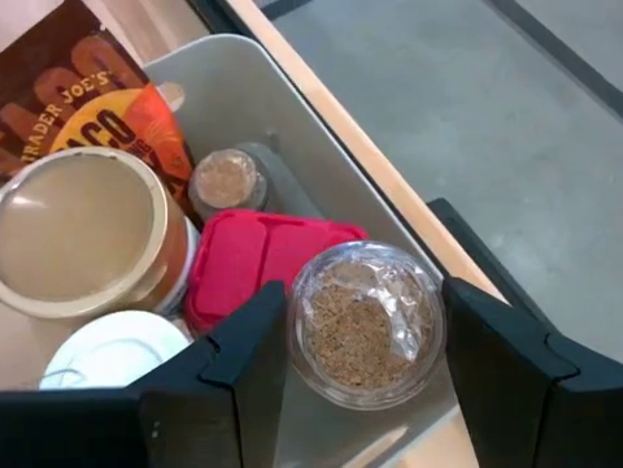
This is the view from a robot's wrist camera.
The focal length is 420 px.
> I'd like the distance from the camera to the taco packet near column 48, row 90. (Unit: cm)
16.7
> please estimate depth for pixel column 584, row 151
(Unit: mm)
1180
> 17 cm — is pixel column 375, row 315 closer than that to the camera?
yes
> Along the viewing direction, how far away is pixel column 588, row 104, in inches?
48.4
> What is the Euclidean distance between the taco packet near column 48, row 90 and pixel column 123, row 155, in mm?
60
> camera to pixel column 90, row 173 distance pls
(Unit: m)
0.136
